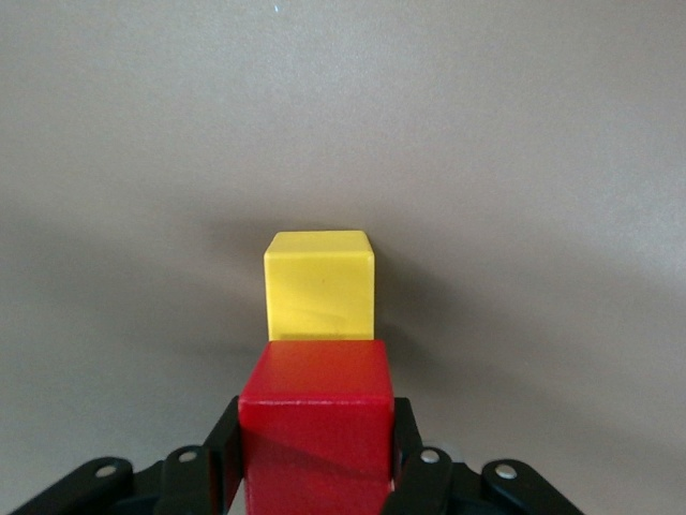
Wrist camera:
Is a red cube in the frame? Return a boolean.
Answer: true
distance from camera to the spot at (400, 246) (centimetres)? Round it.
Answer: 23
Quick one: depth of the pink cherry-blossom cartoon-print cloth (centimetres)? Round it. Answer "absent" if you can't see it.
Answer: absent
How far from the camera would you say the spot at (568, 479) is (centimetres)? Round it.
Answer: 28
